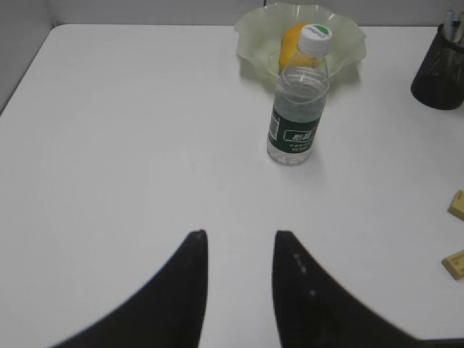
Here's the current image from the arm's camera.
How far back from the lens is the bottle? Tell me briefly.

From the lens, the bottle is about 36.9 centimeters away.

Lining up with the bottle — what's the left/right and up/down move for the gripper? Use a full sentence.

To aim the arm at the bottle, jog it 6.9 centimeters to the right and 2.1 centimeters up.

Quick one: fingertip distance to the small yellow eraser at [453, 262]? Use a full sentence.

The small yellow eraser at [453, 262] sits 33.5 centimeters from the gripper's fingertips.

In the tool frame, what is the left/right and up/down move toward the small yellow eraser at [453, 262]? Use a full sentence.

The gripper should go 21.9 centimeters to the right and 15.0 centimeters down.

